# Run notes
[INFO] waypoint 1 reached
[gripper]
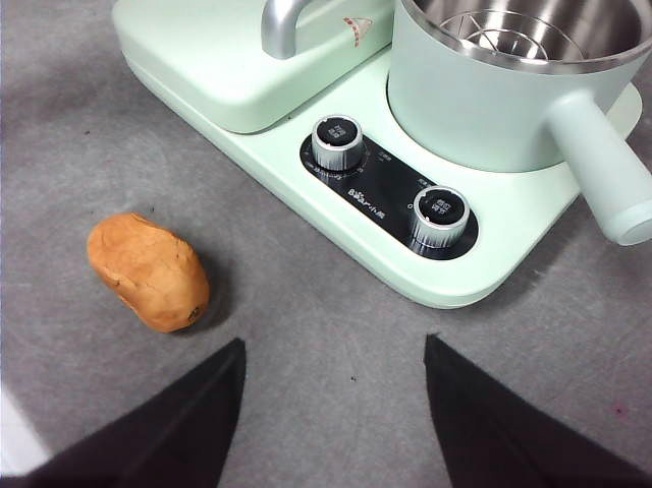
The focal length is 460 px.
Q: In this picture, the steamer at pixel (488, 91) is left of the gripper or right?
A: right
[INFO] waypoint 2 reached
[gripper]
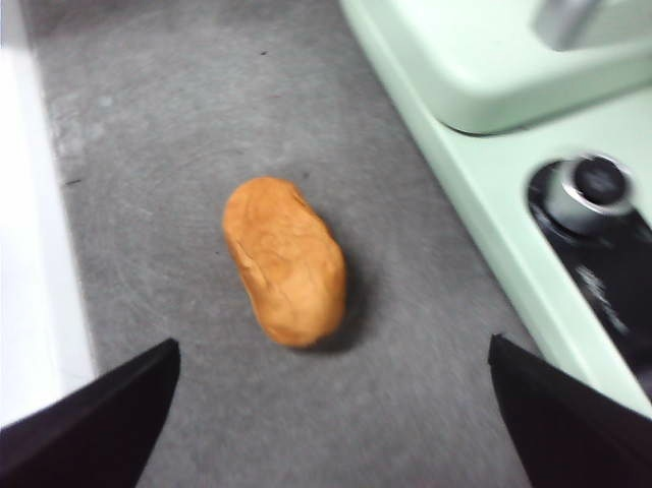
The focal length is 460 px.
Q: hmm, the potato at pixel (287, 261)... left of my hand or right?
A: left
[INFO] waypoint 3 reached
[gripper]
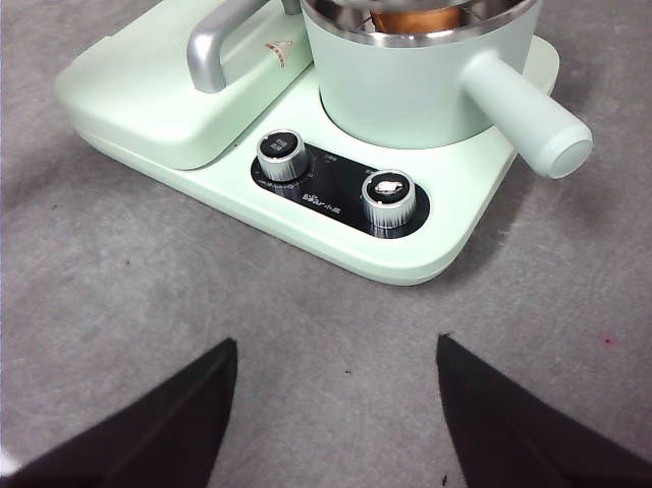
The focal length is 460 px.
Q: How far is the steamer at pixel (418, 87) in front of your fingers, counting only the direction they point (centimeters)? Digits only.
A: 19.0
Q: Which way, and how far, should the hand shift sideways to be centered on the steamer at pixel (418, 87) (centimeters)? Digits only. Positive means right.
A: 5.0
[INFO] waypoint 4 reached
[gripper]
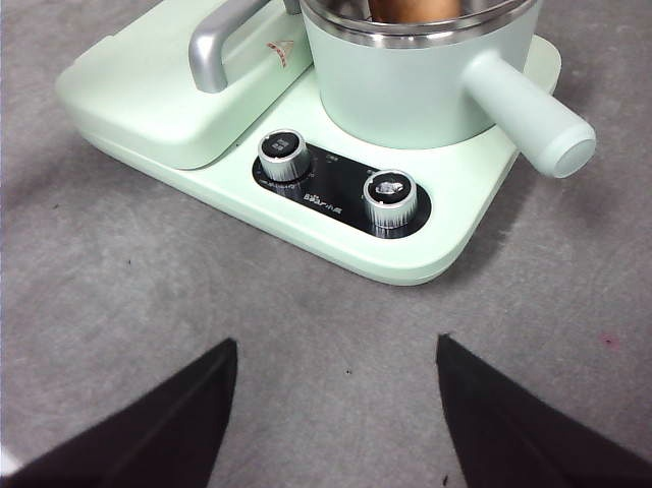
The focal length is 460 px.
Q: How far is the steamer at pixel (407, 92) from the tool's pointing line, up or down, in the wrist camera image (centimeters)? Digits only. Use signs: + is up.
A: 5.6
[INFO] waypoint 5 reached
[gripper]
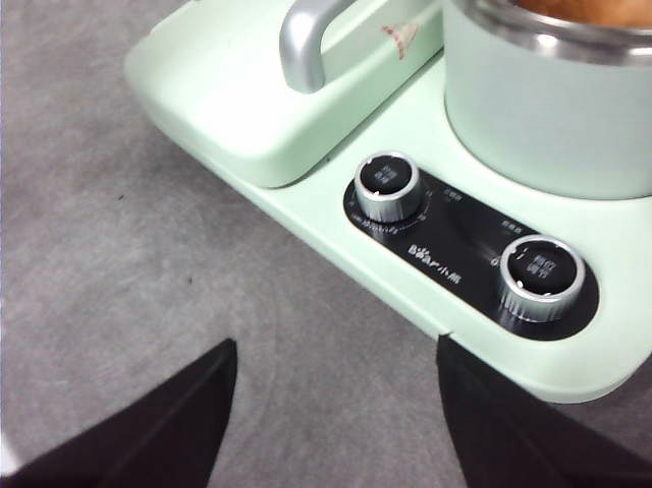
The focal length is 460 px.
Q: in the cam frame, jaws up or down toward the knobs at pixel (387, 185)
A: up
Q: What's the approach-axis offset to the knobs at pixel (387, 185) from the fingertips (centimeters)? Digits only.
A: 11.8
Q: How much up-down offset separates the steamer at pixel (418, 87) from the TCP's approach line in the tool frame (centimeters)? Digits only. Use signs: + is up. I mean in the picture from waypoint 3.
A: 5.9
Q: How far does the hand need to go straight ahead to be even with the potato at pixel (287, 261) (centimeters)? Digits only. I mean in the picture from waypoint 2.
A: 9.5
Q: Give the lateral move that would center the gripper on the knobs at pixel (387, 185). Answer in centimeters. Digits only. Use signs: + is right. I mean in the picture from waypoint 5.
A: 2.6
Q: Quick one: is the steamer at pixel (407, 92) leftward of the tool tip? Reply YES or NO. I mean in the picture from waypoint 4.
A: NO
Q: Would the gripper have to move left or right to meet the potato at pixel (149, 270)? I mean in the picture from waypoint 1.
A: left
